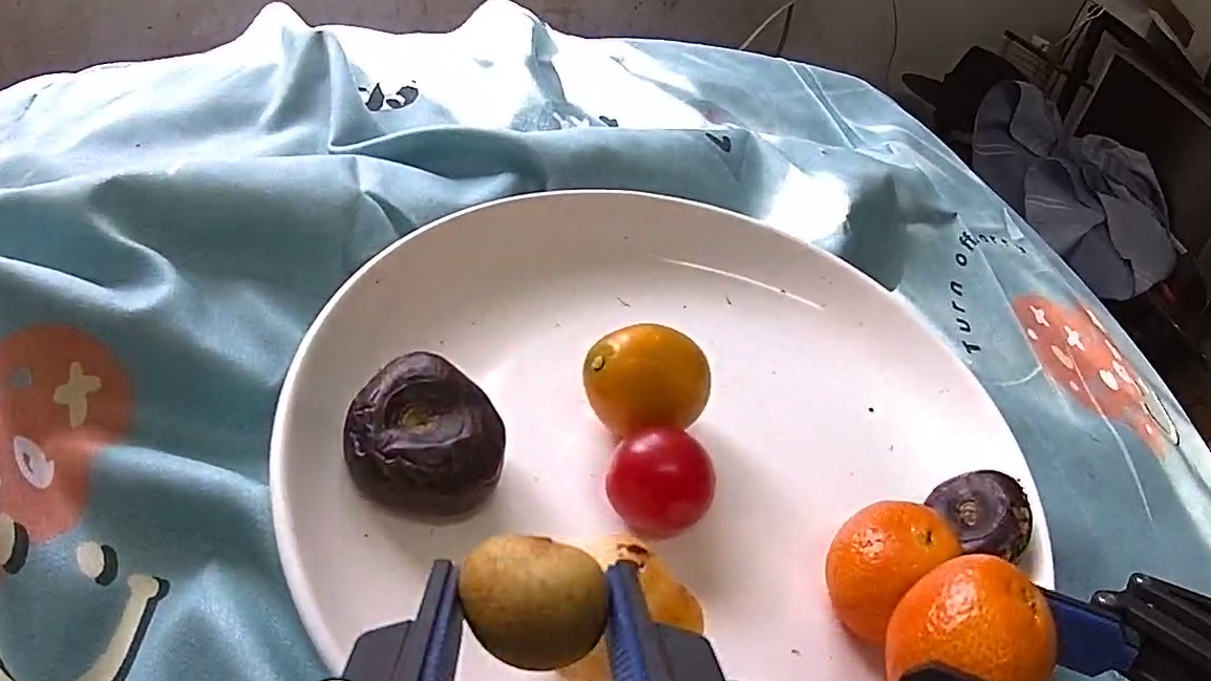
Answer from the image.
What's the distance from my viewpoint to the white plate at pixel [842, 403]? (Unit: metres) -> The depth is 0.236 m.
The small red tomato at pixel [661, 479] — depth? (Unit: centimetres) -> Around 17.1 cm.
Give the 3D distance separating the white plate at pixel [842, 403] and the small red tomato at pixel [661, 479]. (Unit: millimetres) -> Around 112 mm.
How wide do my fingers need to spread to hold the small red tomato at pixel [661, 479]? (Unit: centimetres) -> Probably around 3.0 cm.
